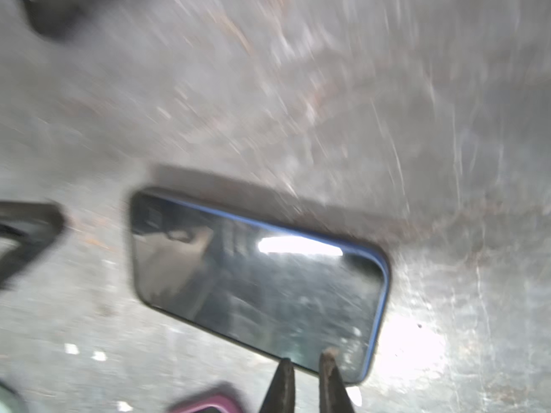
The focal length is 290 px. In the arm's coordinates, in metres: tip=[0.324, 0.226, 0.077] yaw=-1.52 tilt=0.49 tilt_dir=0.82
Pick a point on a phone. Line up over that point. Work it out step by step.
Phone: pixel (284, 289)
Spot straight below the gripper: (336, 307)
Gap right in the image ≈ -0.027 m
Gap up in the image ≈ 0.006 m
Image right, in the arm's axes = (cos(yaw), sin(yaw)) = (cos(-1.52), sin(-1.52)) = (0.051, -0.999)
Image up, in the arm's axes = (-sin(yaw), cos(yaw)) = (0.999, 0.051)
Move = gap right × image right + gap up × image up = -0.027 × (0.051, -0.999) + 0.006 × (0.999, 0.051) = (0.005, 0.027) m
Goal = tip + move = (0.324, 0.226) + (0.005, 0.027) = (0.329, 0.253) m
Length of the move = √(0.005² + 0.027²) = 0.027 m
Lined up before the move (within 0.02 m)? 0.027 ≥ 0.02, so no
